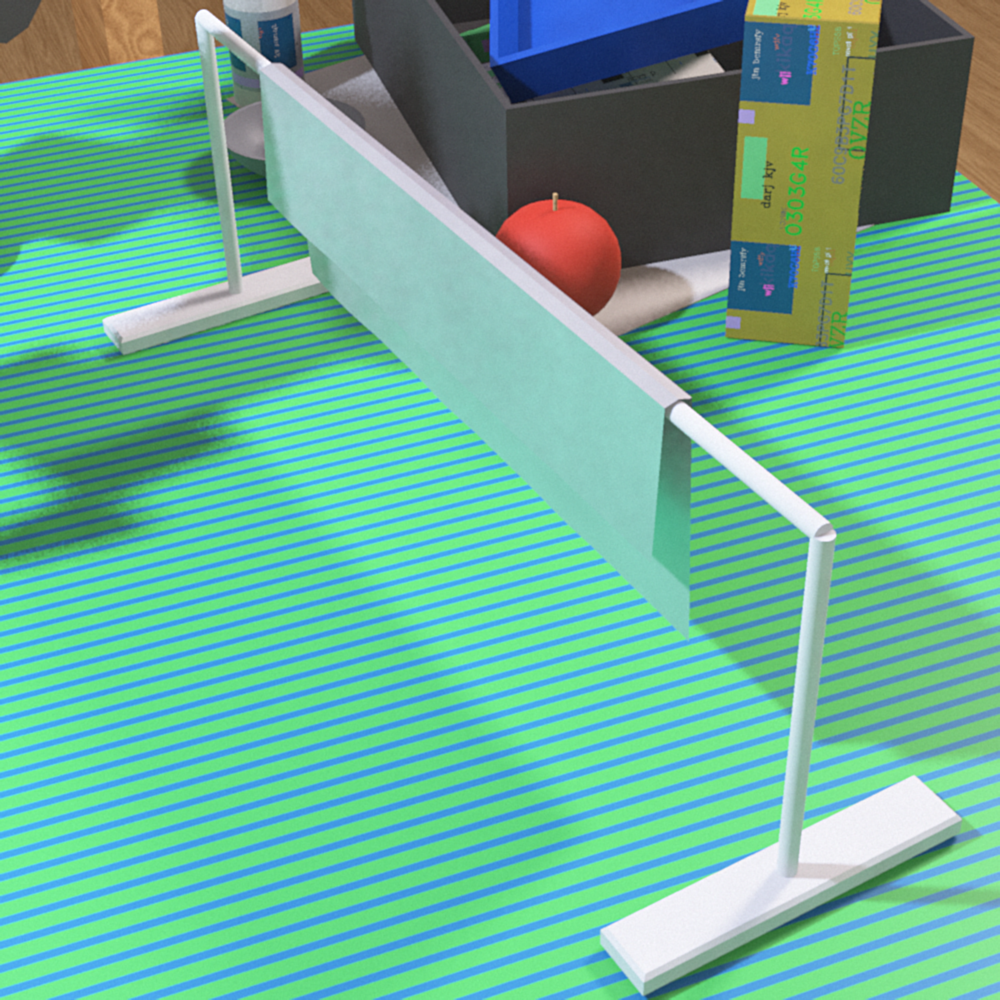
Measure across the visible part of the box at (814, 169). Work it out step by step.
True size ≈ 6.8 cm
Endpoints: (736, 162), (862, 174)
Size in the image = √((862 − 736)² + (174 − 162)²) = 127 px
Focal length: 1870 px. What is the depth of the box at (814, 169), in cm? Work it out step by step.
Distance = focal length × true size ÷ size in the image = 1870 × 6.8 ÷ 127 = 100.1 cm
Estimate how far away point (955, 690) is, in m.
0.854
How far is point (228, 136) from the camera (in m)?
1.268
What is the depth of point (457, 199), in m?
1.228
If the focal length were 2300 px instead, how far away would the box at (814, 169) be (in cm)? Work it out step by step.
Distance = focal length × true size ÷ size in the image = 2300 × 6.8 ÷ 127 = 123.1 cm
